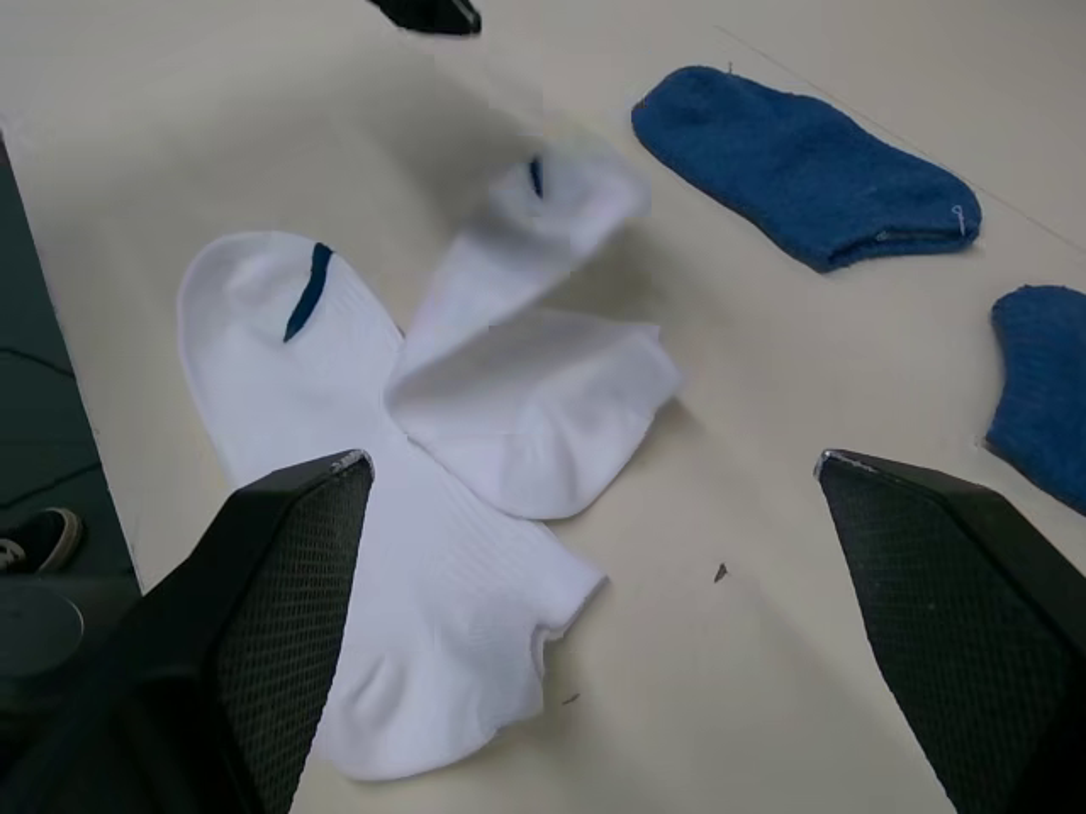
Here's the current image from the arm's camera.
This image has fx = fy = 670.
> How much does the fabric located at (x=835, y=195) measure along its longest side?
Approximately 159 mm.
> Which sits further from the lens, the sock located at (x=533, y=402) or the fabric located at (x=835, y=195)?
The fabric.
